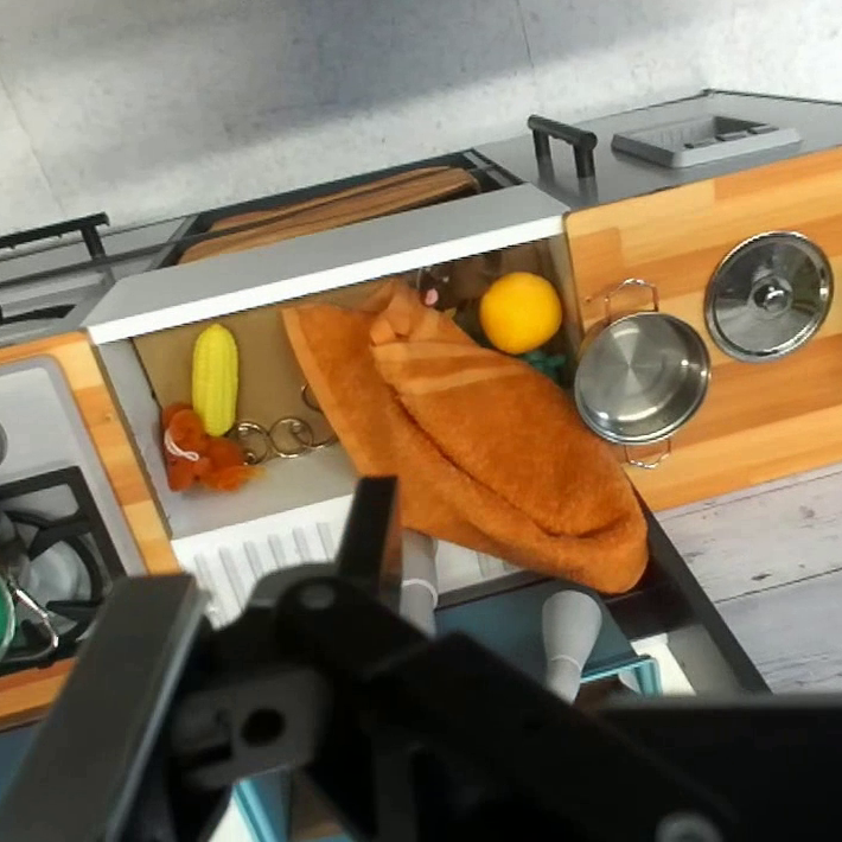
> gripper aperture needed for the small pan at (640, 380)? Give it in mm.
90 mm.
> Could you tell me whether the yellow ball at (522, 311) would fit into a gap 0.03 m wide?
No.
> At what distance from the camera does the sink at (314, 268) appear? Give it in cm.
58 cm.
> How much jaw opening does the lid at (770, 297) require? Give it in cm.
9 cm.
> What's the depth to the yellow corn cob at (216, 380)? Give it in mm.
622 mm.
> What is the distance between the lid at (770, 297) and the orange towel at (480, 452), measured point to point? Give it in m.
0.23 m.
